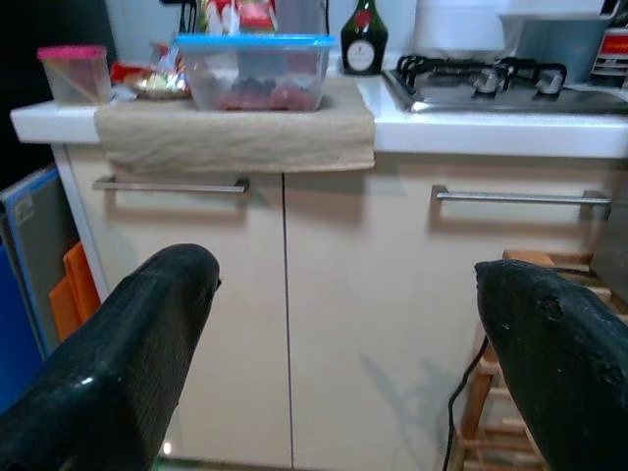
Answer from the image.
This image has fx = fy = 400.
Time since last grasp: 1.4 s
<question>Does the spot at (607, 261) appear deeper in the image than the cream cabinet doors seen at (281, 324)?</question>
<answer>Nope</answer>
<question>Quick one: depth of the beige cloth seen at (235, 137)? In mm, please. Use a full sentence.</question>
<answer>Seen from the camera, the beige cloth seen at (235, 137) lies at a depth of 462 mm.</answer>
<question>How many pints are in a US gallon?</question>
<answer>There are 8 US pints in a US gallon.</answer>
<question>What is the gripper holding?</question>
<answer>Nothing; it is empty.</answer>
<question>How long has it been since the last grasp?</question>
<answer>It has been 1.4 seconds since the last grasp.</answer>
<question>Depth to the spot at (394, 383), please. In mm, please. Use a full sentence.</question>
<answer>The distance between the camera and the spot at (394, 383) comes out to 657 mm.</answer>
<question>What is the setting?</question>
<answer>It looks like a kitchen, with a white countertop above pale cabinets.</answer>
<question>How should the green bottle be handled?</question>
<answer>Grip it firmly around the body and keep it upright, as it may be breakable glass.</answer>
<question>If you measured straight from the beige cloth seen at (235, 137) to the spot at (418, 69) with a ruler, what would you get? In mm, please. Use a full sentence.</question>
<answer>Between the beige cloth seen at (235, 137) and the spot at (418, 69), the distance is 393 mm.</answer>
